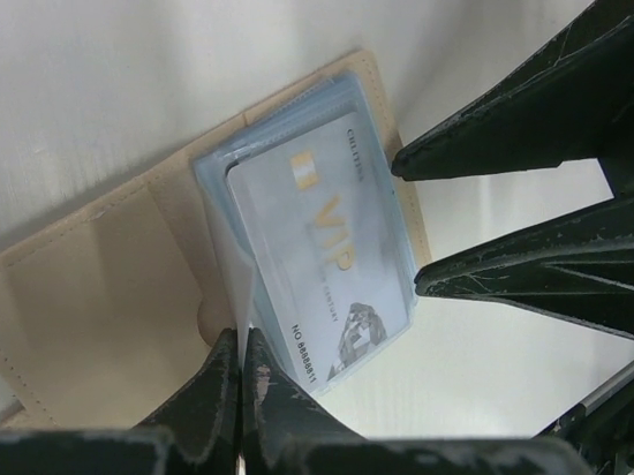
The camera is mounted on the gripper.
1. What is the length of the pale credit card seen at column 310, row 198 at its widest or tallest, whichever is longer? In metres, please. A rough figure will do.
About 0.08 meters
2. How much distance separates the camera from the card holder seen at column 89, row 310? In metres, please. A rough figure will do.
About 0.14 meters
3. What's the range from the camera to the pale credit card seen at column 310, row 198? In metres, please. A rough figure will do.
About 0.16 meters
